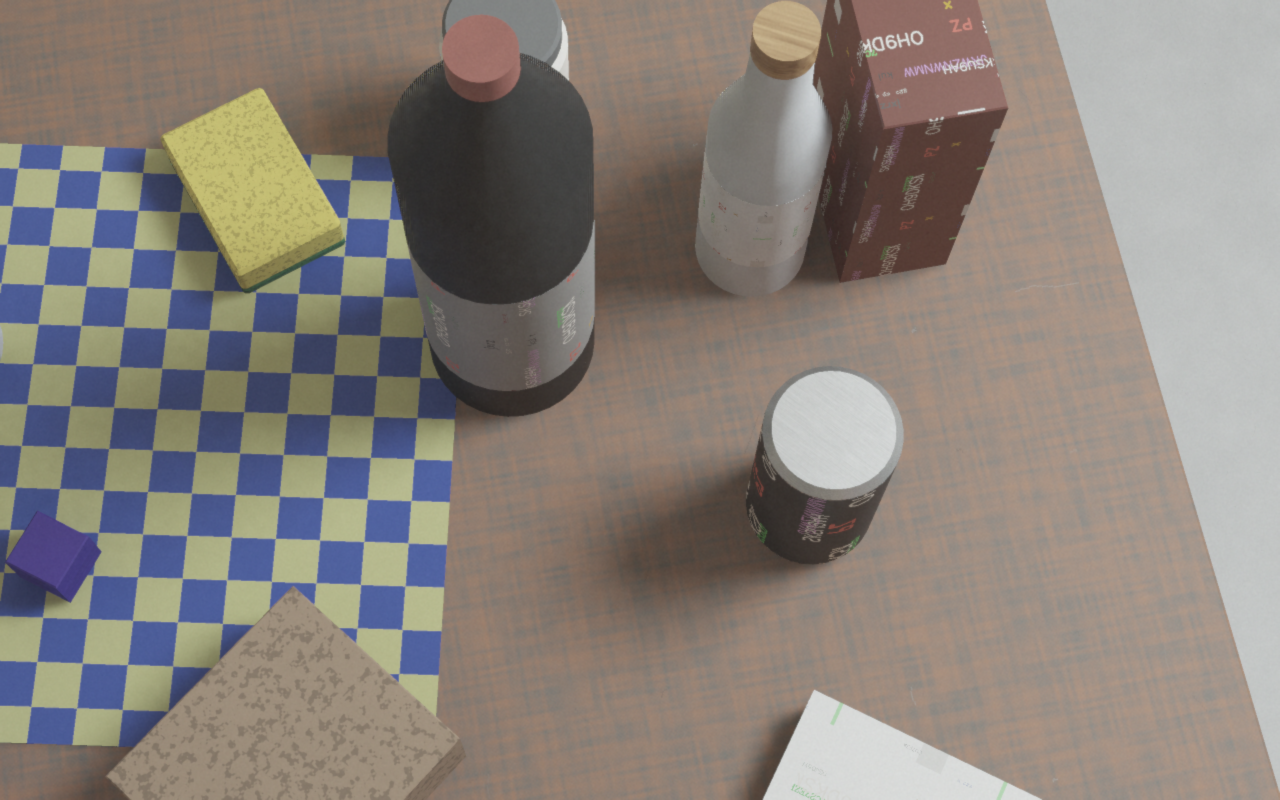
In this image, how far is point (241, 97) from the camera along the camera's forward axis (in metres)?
1.107

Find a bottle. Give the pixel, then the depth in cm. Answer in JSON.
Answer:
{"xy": [764, 159], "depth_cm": 96.3}

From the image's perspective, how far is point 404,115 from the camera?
859 millimetres

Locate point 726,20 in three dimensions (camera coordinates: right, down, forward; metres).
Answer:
(0.049, -0.215, 1.162)

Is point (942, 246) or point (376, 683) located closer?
point (376, 683)

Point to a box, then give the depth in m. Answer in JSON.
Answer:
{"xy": [903, 128], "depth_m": 0.941}

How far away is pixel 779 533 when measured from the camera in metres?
1.019

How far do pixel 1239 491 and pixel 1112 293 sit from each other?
2.154 feet

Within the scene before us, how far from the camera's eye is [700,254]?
109.8cm

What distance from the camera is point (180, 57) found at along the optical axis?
45.17 inches

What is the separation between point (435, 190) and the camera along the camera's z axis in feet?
2.791

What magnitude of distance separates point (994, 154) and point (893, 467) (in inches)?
10.37

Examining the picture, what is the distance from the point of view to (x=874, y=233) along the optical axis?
1.052 metres

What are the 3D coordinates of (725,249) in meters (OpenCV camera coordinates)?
(0.044, -0.078, 1.059)

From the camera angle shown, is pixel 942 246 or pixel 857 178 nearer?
pixel 857 178

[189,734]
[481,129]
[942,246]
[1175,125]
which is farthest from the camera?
[1175,125]

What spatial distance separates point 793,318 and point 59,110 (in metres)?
0.422

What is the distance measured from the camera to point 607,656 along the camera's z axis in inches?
40.83

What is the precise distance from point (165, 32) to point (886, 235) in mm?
423
